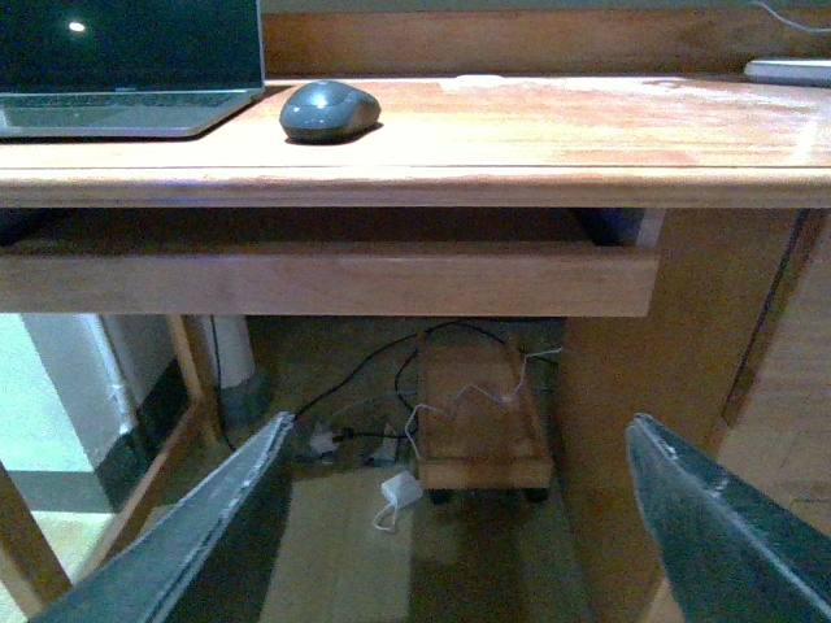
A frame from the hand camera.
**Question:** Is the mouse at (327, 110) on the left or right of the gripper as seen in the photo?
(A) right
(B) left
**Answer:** (B) left

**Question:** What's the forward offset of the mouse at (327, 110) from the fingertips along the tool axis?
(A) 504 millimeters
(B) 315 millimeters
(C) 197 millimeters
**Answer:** (B) 315 millimeters

